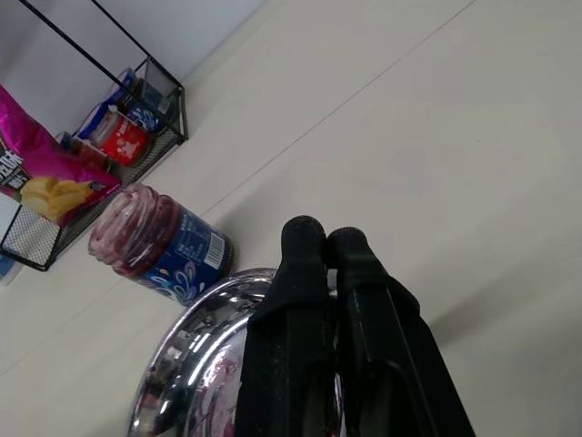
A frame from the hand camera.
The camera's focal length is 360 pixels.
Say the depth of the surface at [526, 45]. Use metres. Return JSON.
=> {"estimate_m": 0.22}
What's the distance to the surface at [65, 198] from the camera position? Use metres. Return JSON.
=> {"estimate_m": 0.50}
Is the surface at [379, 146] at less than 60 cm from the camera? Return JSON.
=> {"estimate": true}
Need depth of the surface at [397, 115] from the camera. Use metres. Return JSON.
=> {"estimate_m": 0.25}
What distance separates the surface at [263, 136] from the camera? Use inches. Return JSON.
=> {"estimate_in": 14}
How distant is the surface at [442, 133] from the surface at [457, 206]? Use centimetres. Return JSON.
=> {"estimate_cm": 6}
